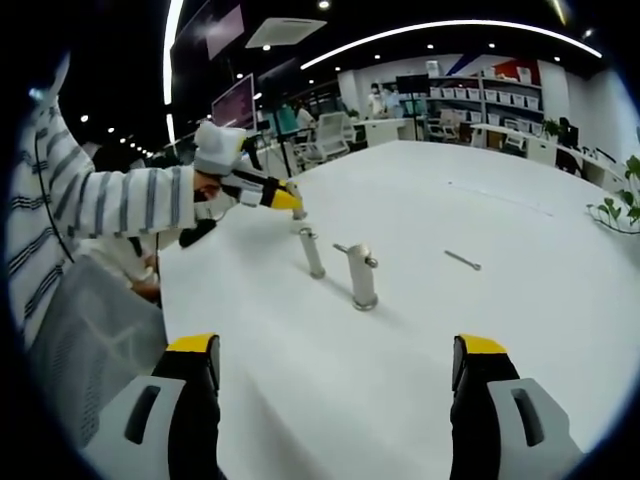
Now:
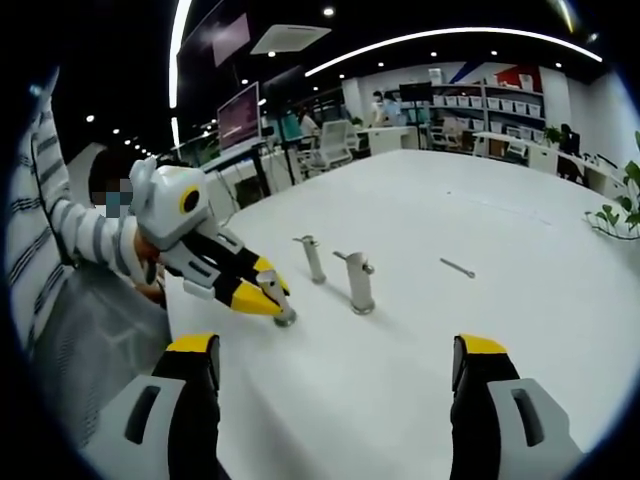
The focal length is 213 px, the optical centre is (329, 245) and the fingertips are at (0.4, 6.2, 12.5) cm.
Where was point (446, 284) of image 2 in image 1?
[450, 277]
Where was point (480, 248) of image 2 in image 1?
[484, 239]
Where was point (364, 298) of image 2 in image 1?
[367, 293]
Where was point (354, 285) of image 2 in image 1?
[356, 280]
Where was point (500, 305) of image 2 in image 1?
[505, 299]
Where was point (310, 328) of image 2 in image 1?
[310, 324]
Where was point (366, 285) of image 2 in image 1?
[369, 279]
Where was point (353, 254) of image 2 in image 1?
[354, 246]
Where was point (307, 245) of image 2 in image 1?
[305, 238]
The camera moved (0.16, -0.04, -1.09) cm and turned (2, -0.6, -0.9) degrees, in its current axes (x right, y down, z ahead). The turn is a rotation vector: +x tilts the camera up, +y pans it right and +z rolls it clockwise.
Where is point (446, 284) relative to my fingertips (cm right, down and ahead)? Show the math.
Match in image 1: (450, 277)
Lens distortion: too large to triangulate
Depth by eye ≈ 21.7 cm
Right of the camera ≈ 13.5 cm
Down from the camera ≈ 4.6 cm
Offset = (right, down, depth) - fingertips = (13.5, 4.6, 21.7) - (0.4, 6.2, 12.5) = (13.1, -1.6, 9.2) cm
Would closing now pinch that exact spot? no
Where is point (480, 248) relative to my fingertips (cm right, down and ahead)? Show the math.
Match in image 1: (484, 239)
Lens distortion: too large to triangulate
Depth by eye ≈ 25.2 cm
Right of the camera ≈ 21.8 cm
Down from the camera ≈ 0.5 cm
Offset = (right, down, depth) - fingertips = (21.8, 0.5, 25.2) - (0.4, 6.2, 12.5) = (21.4, -5.7, 12.7) cm
Would closing now pinch that exact spot? no
